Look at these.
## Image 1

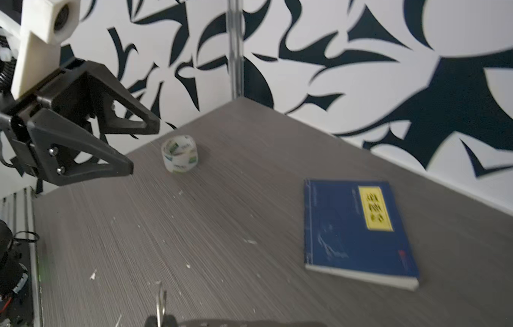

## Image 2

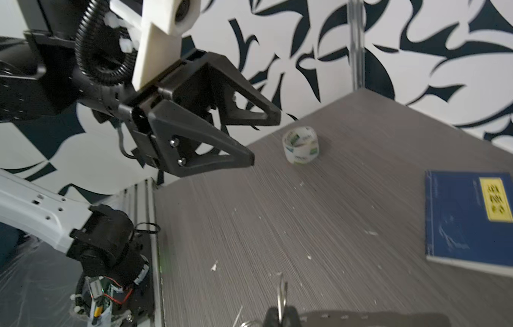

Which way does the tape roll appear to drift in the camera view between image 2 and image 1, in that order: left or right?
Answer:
left
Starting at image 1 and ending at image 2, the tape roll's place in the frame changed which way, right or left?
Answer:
right
